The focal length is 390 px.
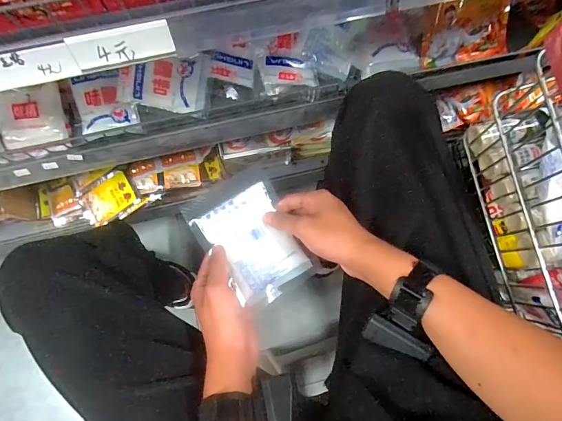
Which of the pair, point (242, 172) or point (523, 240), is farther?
point (242, 172)

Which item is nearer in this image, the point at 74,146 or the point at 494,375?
the point at 494,375

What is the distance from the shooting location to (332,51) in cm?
57.8

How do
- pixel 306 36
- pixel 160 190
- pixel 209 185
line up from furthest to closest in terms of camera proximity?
1. pixel 209 185
2. pixel 160 190
3. pixel 306 36

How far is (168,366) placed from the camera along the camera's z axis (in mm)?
499

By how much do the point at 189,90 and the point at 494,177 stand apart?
436 mm

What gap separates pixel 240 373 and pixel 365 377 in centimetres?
12.9

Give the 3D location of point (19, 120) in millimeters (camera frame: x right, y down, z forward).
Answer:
(-381, -131, 561)

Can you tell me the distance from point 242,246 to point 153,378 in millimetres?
202

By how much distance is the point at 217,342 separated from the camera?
0.406 m

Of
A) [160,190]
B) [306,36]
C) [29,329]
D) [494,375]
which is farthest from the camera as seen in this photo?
[160,190]

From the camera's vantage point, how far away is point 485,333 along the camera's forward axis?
1.118 ft

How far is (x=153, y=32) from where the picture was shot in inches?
14.43

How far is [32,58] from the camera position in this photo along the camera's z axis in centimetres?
36.1

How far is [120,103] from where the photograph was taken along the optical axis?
57.3 centimetres

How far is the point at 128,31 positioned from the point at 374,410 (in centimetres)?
43.4

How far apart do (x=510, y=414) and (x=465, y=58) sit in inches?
20.24

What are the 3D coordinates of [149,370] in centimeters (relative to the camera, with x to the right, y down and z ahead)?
(-16.6, 20.2, 48.5)

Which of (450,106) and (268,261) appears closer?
(268,261)

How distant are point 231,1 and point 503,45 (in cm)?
48.1

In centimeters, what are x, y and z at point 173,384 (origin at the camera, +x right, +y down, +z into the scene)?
(-13.8, 22.3, 49.5)

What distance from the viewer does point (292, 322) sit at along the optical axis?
0.935 meters

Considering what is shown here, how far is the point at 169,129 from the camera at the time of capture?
1.973 ft
